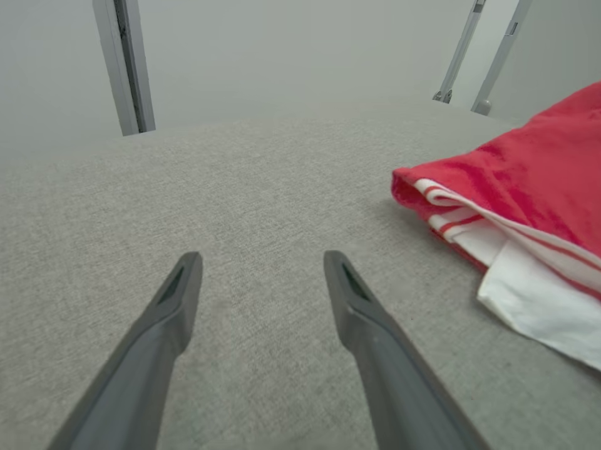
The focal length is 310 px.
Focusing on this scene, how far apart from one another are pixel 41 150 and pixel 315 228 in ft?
1.70

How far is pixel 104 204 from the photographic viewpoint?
0.17 metres

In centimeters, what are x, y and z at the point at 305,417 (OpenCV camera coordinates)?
(0.2, 6.8, 10.4)

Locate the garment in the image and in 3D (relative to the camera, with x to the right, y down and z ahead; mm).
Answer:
[559, 206], at (143, -10, 178)

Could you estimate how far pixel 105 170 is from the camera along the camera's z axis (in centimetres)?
21.0

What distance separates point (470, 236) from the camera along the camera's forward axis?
177mm

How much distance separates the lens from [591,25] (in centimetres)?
73.1

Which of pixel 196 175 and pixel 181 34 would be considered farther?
pixel 181 34

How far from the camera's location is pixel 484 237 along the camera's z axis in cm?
17.6

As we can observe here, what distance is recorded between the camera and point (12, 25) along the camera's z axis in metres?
0.35

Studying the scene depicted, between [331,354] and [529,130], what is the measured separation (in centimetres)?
19.8

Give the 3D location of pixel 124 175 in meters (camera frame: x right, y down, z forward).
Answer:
(-0.124, -0.035, 0.206)

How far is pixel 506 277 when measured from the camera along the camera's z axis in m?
0.16

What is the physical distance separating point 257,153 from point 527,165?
0.604ft

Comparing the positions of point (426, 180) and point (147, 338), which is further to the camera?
point (426, 180)

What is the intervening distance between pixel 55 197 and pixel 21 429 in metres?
0.14

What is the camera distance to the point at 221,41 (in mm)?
556

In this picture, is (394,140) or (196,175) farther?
(394,140)
